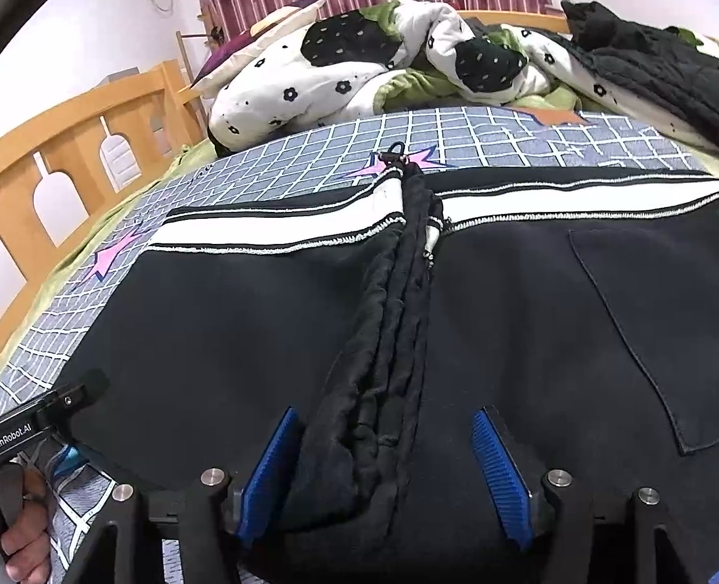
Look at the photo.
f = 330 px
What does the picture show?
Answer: A gripper with blue-padded jaws is over a black garment with white stripes laid on a bed with a grid-and-star patterned sheet, with rumpled bedding behind it.
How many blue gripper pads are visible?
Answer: Two blue pads.
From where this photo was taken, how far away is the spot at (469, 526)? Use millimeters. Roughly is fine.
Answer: 80 millimetres.
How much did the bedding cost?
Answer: Can't tell from the photo.
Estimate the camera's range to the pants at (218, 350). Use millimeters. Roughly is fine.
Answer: 161 millimetres.
